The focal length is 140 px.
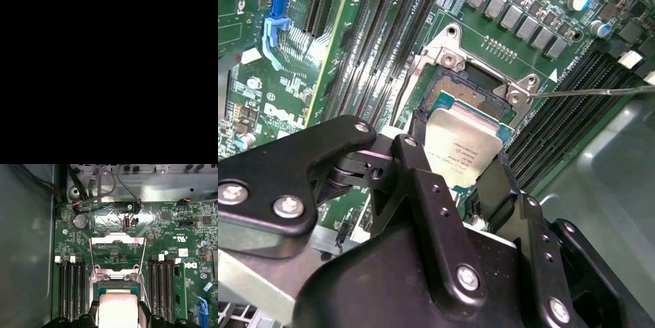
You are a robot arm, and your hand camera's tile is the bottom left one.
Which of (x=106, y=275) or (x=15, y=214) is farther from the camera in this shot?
(x=106, y=275)

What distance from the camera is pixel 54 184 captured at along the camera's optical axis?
18.1 centimetres

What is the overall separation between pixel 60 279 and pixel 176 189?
22.5 centimetres

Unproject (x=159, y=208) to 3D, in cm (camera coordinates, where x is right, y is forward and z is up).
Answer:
(7.4, 19.7, 5.7)

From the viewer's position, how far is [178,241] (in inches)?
7.55

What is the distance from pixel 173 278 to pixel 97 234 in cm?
12.2

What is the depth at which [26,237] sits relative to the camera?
0.139 metres

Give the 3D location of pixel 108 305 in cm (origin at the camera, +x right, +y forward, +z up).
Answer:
(-0.1, 14.1, -6.0)

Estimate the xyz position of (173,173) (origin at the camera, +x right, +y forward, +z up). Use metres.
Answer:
(0.103, 0.215, 0.119)

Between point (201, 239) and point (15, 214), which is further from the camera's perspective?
point (201, 239)

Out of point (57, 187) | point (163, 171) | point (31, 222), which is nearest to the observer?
point (31, 222)

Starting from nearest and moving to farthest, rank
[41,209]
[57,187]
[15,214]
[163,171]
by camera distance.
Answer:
[15,214], [41,209], [57,187], [163,171]

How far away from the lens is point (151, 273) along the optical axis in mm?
186

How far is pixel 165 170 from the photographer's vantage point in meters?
0.214

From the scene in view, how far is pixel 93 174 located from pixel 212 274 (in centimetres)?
23.4

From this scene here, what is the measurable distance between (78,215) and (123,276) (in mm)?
107

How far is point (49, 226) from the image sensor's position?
0.191m

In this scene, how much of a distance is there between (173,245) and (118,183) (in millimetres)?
130

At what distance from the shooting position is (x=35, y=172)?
0.154m

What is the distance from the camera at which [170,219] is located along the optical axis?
0.195 metres

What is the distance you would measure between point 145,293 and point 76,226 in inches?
5.28

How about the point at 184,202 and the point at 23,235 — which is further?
the point at 184,202

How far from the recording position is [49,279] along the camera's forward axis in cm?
18.7
